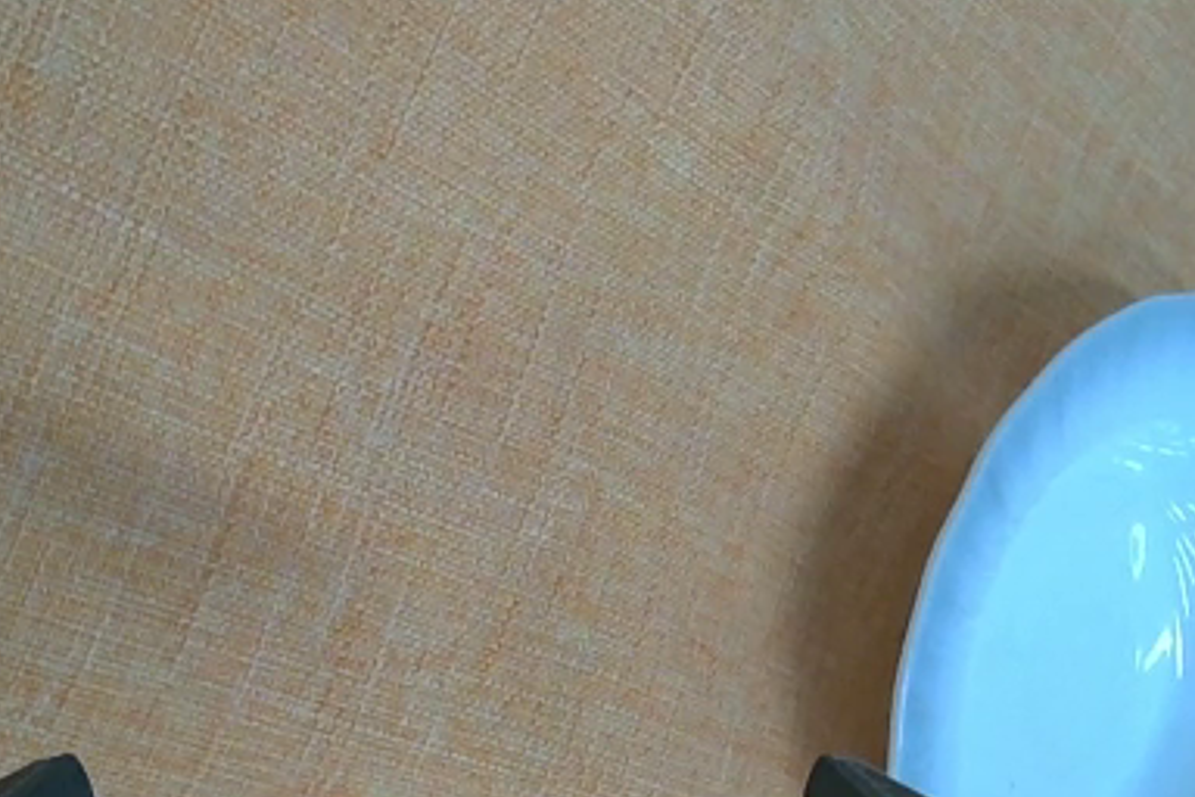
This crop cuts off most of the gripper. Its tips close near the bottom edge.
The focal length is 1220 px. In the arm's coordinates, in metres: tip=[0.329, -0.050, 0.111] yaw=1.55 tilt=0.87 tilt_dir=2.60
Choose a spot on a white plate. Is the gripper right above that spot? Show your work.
White plate: pixel (1143, 624)
Going straight down, the gripper lands at: (236, 572)
Gap right in the image ≈ 0.236 m
Gap up in the image ≈ -0.037 m
Image right, in the arm's axes = (cos(yaw), sin(yaw)) = (cos(1.55), sin(1.55)) = (0.021, 1.000)
Image up, in the arm's axes = (-sin(yaw), cos(yaw)) = (-1.000, 0.021)
Move = gap right * image right + gap up * image up = 0.236 * (0.021, 1.000) + (-0.037) * (-1.000, 0.021) = (0.042, 0.235) m
Target = tip + move = (0.329, -0.050) + (0.042, 0.235) = (0.371, 0.185) m
Distance to move = sqrt(0.042^2 + 0.235^2) = 0.239 m
Lined up (within 0.02 m)? 0.239 >= 0.02, so no
